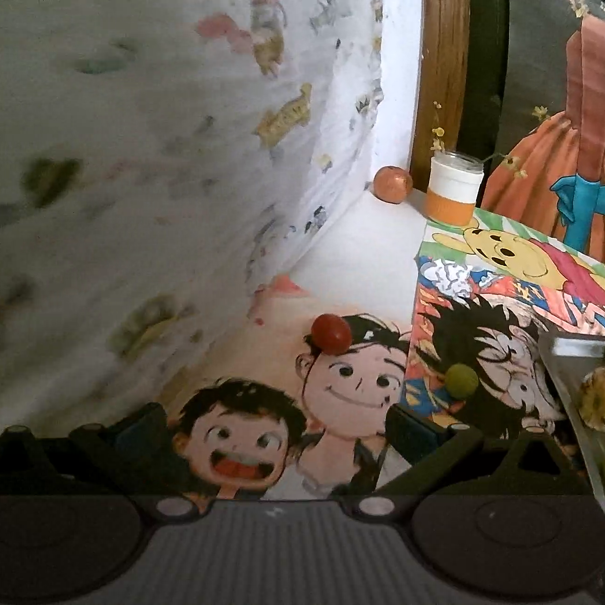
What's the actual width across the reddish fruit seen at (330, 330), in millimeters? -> 30mm, roughly.
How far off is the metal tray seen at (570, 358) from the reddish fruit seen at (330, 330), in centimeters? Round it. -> roughly 26cm
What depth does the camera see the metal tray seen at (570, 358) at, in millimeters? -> Roughly 251mm from the viewpoint.
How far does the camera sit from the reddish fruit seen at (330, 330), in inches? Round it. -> It's about 10in away.
